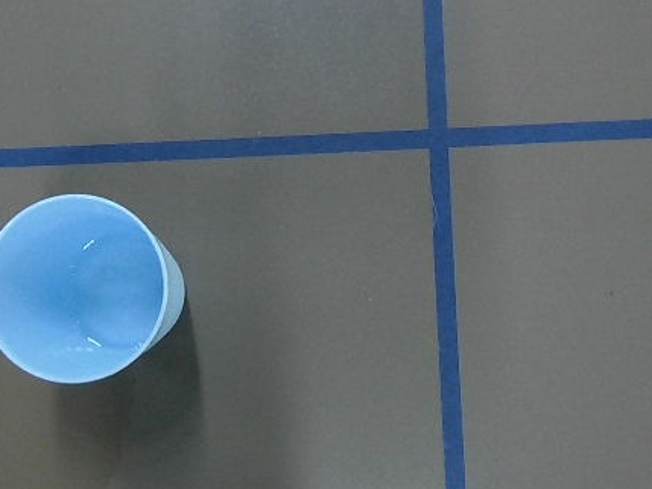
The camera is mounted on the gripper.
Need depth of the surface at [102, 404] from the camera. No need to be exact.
36 cm
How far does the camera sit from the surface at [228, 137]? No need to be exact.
37 cm
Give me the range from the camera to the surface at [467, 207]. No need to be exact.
36 cm
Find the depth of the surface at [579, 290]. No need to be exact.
36 cm
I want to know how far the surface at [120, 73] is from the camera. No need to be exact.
37 cm
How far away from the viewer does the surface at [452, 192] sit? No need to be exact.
36 cm
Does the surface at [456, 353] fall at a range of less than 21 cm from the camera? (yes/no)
No
